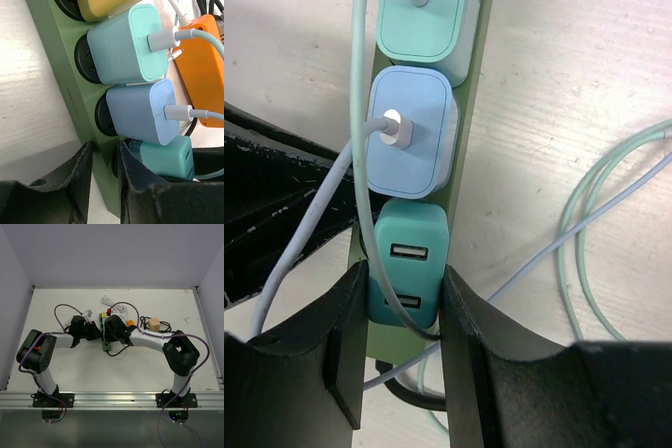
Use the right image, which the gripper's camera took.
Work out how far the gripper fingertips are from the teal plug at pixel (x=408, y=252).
roughly 2.3 cm
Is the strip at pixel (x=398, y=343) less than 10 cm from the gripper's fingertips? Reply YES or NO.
YES
